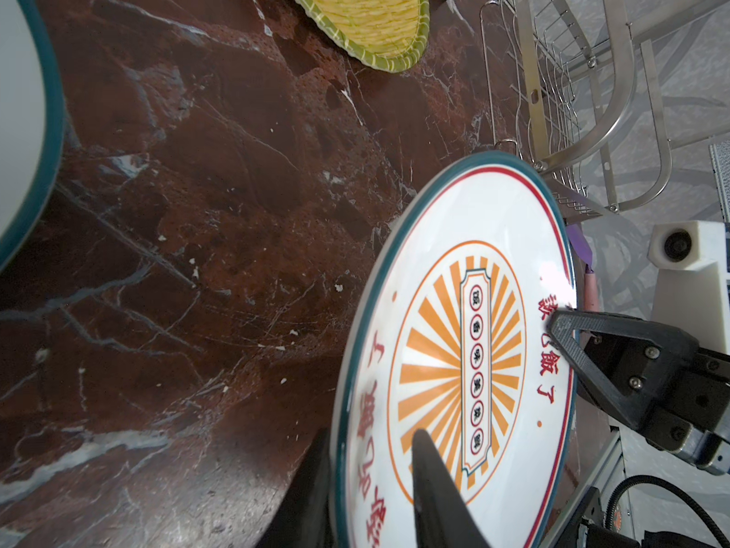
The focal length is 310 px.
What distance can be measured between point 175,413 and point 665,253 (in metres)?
0.318

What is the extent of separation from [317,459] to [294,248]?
13.1cm

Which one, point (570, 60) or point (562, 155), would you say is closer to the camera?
point (562, 155)

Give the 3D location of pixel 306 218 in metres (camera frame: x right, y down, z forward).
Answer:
(-0.038, -0.034, 0.201)

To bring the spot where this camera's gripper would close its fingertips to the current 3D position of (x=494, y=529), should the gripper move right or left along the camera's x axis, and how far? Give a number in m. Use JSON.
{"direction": "right", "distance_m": 0.067}

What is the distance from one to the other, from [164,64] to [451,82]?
28.8 cm

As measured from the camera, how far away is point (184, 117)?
162 mm

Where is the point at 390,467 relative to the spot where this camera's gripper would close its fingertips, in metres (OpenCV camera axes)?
(0.005, 0.007, 0.003)

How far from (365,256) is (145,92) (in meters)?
0.148

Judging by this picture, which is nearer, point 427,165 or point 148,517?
point 148,517

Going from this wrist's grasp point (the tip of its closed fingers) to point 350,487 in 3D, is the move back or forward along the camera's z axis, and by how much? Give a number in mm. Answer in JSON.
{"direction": "back", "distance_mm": 18}

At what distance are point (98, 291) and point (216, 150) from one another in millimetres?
84

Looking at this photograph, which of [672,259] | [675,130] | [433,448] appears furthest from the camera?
[675,130]

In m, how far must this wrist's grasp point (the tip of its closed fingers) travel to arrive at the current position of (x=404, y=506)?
0.028

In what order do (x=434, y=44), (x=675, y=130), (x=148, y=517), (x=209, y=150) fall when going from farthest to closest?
(x=675, y=130)
(x=434, y=44)
(x=209, y=150)
(x=148, y=517)

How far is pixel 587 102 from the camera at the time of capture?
665 millimetres

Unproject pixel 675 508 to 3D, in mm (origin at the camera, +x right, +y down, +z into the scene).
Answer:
(588, 415, 555)

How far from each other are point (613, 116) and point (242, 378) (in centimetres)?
30.6

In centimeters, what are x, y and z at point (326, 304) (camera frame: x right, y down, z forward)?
(-2.5, 1.9, 20.3)

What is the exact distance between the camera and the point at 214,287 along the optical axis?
0.531 ft

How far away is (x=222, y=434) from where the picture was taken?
0.156 meters

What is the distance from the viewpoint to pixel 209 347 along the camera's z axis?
0.515ft

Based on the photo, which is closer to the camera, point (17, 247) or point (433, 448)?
point (433, 448)

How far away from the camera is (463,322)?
0.138 meters

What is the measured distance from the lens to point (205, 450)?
5.94 inches

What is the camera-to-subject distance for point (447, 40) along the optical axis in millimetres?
345

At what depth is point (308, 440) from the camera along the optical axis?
0.184 meters
